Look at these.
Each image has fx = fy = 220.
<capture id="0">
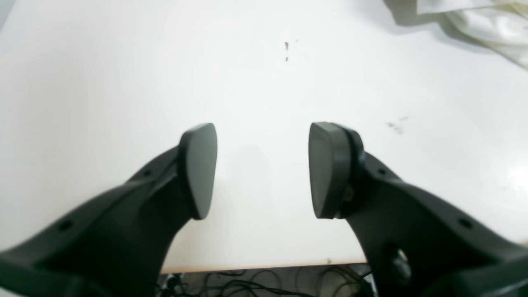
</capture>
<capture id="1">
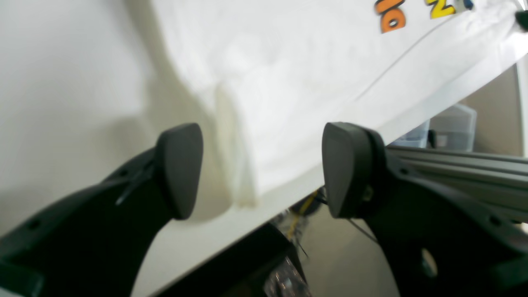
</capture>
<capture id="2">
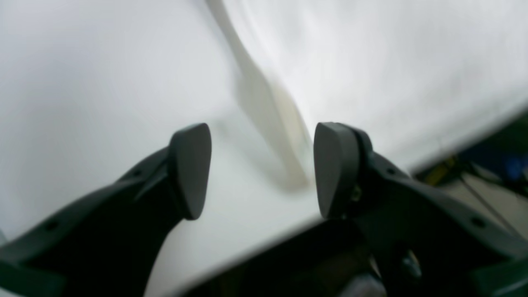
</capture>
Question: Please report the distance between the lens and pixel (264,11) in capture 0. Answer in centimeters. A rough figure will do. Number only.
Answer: 22

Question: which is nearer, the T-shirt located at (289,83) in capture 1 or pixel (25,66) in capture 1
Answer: pixel (25,66) in capture 1

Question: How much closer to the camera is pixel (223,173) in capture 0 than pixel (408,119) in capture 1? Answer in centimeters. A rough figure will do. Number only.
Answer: 11

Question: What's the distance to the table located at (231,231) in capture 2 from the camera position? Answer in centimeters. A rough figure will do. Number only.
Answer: 23

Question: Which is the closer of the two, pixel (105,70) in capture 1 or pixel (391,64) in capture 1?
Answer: pixel (105,70) in capture 1

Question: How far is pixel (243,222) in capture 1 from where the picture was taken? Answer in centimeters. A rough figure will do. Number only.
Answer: 22

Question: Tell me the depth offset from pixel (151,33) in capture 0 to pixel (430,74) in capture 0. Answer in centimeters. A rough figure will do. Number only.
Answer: -4

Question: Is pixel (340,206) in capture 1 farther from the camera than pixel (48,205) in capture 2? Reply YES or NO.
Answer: NO

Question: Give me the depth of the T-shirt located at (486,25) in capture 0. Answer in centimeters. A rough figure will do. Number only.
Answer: 20

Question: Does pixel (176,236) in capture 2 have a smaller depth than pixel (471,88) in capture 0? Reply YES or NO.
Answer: NO

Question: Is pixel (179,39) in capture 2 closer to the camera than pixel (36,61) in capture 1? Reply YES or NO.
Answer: NO

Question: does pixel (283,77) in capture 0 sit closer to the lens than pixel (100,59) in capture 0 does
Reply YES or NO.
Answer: YES

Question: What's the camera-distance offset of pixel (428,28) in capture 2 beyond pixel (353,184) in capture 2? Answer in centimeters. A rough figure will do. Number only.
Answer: 10

